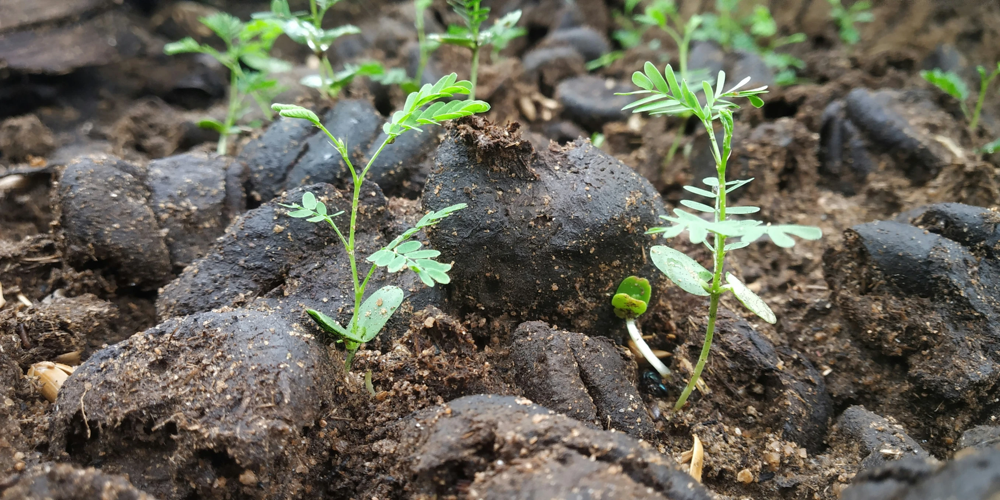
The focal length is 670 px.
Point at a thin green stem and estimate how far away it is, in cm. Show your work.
Pixel: (716, 259)
Edges: (678, 409), (728, 133)
Size in the image = √((728 - 678)² + (409 - 133)²) = 280 px
Physical size ≈ 5.3 cm
Depth = focal length · physical size / size in the image = 670 · 5.3 / 280 = 12.7 cm
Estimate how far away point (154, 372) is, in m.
0.125
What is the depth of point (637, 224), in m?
0.153
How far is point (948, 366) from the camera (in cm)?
14.0
